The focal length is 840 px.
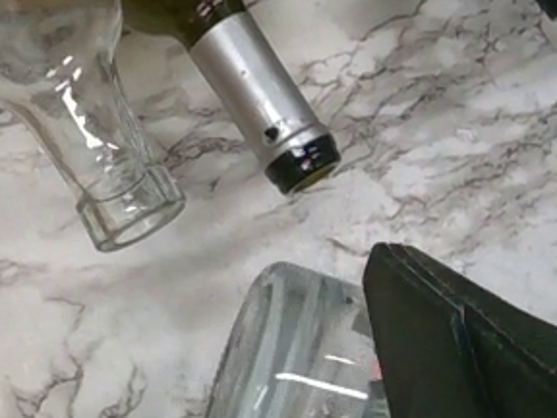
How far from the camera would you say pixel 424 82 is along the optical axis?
17.14 inches

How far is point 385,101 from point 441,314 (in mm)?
319

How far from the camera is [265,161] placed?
1.036 ft

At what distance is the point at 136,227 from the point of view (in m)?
0.24

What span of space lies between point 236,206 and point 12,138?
4.34 inches

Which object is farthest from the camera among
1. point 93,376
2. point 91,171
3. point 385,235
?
point 385,235

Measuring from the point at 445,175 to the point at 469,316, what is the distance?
31.8cm

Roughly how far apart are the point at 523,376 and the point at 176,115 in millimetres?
323

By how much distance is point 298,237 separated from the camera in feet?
1.31

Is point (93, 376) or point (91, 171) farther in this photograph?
point (93, 376)

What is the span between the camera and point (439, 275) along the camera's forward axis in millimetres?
129

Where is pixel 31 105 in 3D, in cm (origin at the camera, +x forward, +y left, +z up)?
(23.5, 7.2, 3.0)

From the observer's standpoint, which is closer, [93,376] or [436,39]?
[93,376]

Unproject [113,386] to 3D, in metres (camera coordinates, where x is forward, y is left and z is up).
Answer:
(0.361, 0.072, -0.076)

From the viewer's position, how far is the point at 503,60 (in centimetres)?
44.9

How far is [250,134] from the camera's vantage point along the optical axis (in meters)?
0.32

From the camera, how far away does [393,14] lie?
1.455ft

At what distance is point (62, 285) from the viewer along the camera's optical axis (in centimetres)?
36.8

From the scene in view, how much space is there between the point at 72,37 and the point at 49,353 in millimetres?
171

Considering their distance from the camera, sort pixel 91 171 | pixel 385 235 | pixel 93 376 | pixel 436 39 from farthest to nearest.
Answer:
1. pixel 436 39
2. pixel 385 235
3. pixel 93 376
4. pixel 91 171

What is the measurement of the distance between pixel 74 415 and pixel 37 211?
3.60 inches

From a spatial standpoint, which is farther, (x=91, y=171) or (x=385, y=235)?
(x=385, y=235)

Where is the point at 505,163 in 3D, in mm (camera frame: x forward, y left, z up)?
(432, -111, 23)
